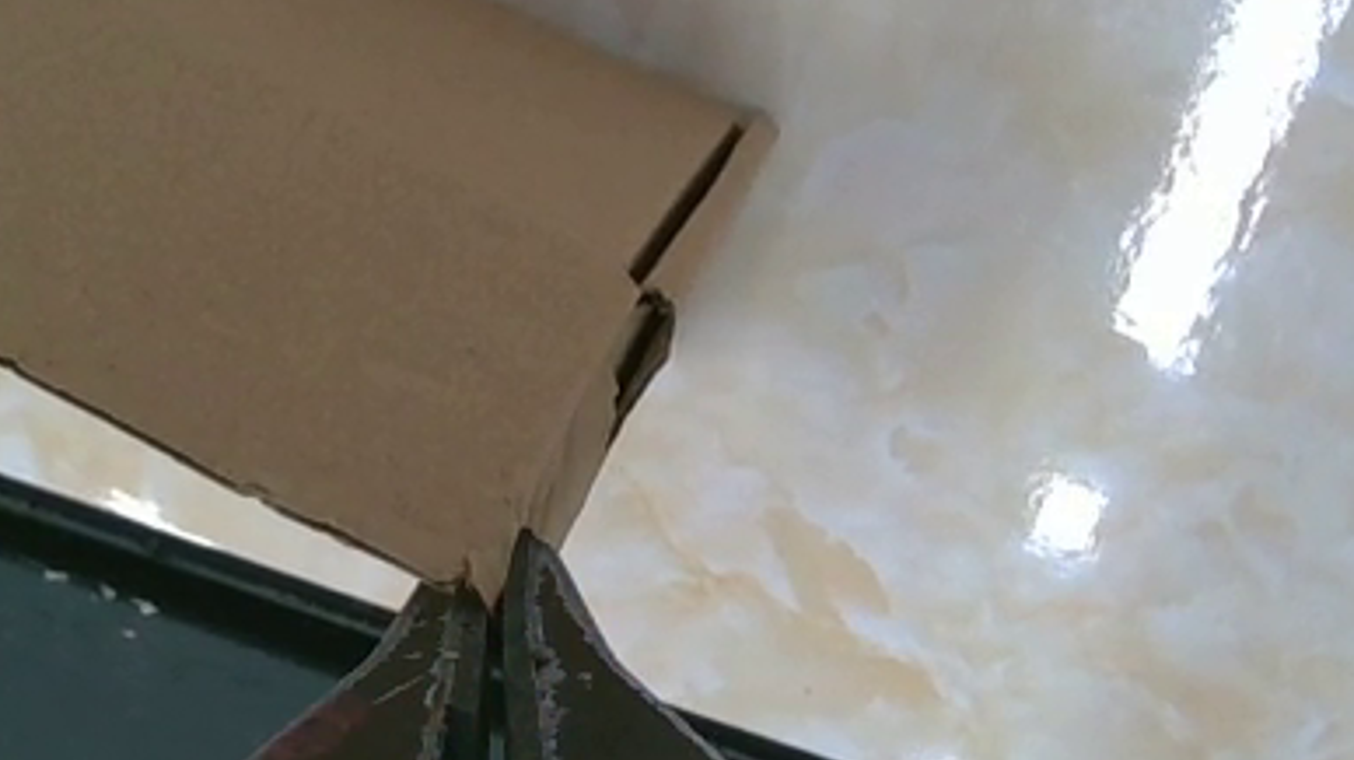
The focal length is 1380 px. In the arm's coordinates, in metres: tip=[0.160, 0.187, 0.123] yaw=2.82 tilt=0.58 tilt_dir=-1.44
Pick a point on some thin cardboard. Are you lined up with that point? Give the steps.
Thin cardboard: pixel (281, 201)
Spot straight below the gripper: (682, 281)
Gap right in the picture ≈ -0.027 m
Gap up in the picture ≈ 0.036 m
Picture right, in the arm's axes = (cos(yaw), sin(yaw)) = (cos(2.82), sin(2.82)) = (-0.949, 0.316)
Picture up, in the arm's axes = (-sin(yaw), cos(yaw)) = (-0.316, -0.949)
Move = gap right · picture right + gap up · picture up = -0.027 · (-0.949, 0.316) + 0.036 · (-0.316, -0.949) = (0.014, -0.043) m
Goal = tip + move = (0.160, 0.187) + (0.014, -0.043) = (0.174, 0.144) m
Distance to move = √(0.014² + (-0.043)²) = 0.045 m
Lined up (within 0.02 m)? 0.045 ≥ 0.02, so no
